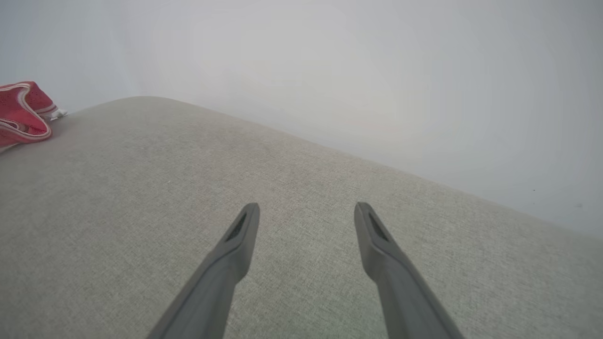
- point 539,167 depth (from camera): 33.8 centimetres
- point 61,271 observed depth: 18.1 centimetres
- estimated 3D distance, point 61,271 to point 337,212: 24.1 centimetres
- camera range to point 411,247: 20.7 centimetres
